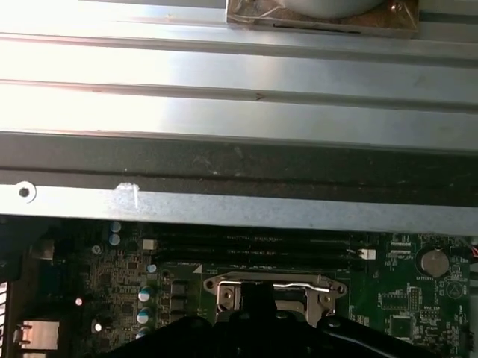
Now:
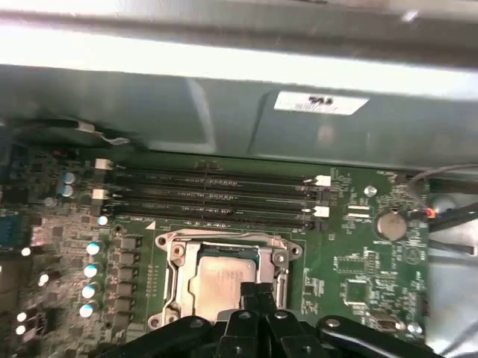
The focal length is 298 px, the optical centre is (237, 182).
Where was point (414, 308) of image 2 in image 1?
[458, 341]
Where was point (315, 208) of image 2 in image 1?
[362, 250]
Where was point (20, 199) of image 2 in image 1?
[68, 248]
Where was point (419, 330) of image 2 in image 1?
out of view
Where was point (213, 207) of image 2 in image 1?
[259, 250]
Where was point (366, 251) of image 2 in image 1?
[409, 287]
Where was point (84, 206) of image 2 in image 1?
[130, 252]
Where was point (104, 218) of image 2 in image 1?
[154, 266]
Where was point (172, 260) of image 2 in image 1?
[221, 304]
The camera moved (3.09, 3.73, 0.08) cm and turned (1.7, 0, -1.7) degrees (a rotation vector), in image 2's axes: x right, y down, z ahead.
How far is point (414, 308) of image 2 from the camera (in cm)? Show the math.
Same point in image 1: (458, 341)
Lens distortion: small
Corrected for the turn = (458, 341) rotated by (-1.7, 0, 1.7) degrees = (457, 359)
Disparity in y = 359 - 308 = 51 px
Pixels from centre = 359 - 182 = 177 px
Depth = (focal length * move down - pixels from centre * move ahead) / disparity = (298 * 3.73 - 177 * 0.08) / 51 = (1111.54 - 14.16) / 51 = 1097.38 / 51 = 21.5 cm
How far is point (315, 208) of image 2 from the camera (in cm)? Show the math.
Same point in image 1: (362, 250)
Lens distortion: small
Corrected for the turn = (362, 250) rotated by (-1.7, 0, 1.7) degrees = (361, 263)
Disparity in y = 263 - 208 = 55 px
Pixels from centre = 263 - 182 = 81 px
Depth = (focal length * move down - pixels from centre * move ahead) / disparity = (298 * 3.73 - 81 * 0.08) / 55 = (1111.54 - 6.48) / 55 = 1105.06 / 55 = 20.1 cm
